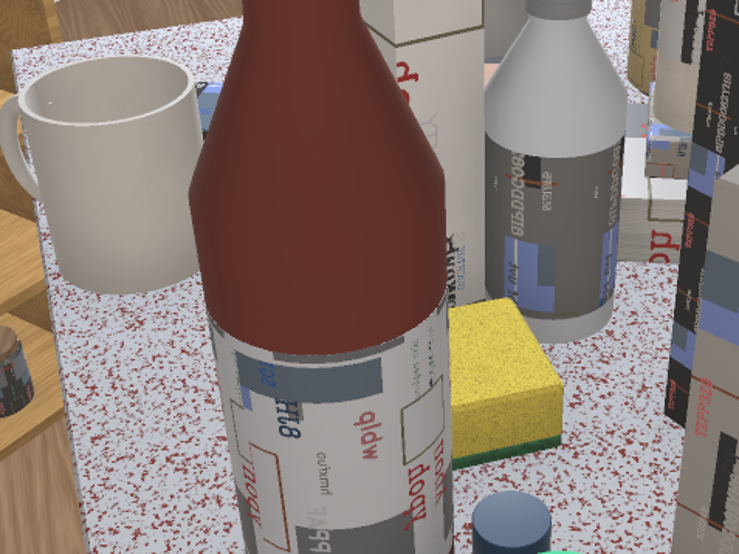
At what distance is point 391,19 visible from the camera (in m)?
0.502

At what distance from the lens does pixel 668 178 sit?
631mm

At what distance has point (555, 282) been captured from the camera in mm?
559

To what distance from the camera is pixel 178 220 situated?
0.630 meters

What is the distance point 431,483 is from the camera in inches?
15.16

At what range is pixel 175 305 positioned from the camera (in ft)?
2.063

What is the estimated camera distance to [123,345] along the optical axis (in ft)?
1.974

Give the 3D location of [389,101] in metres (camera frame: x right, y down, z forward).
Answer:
(0.006, -0.049, 0.323)

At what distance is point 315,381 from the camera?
0.342 m

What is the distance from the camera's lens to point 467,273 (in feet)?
1.935
